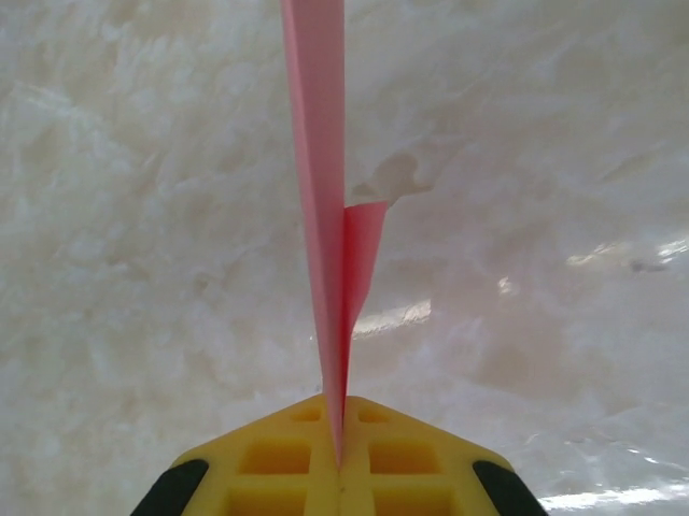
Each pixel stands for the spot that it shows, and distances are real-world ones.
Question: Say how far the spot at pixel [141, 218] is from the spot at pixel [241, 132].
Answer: Roughly 0.108 m in a straight line.

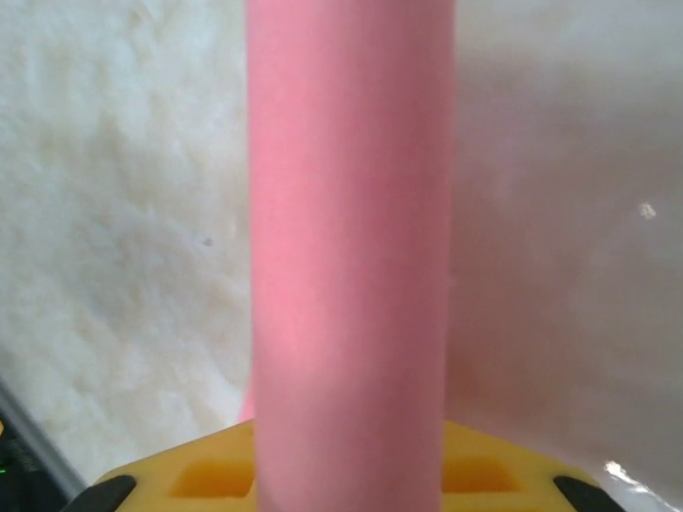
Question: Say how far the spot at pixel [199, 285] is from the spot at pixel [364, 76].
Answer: Roughly 0.160 m in a straight line.

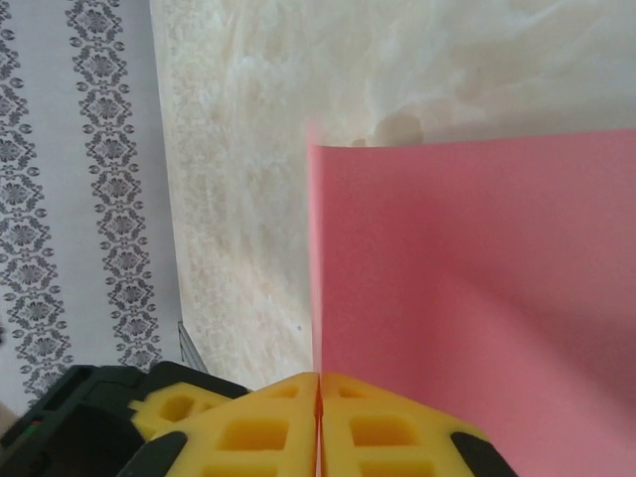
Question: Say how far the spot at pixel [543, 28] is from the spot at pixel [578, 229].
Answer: Roughly 0.047 m in a straight line.

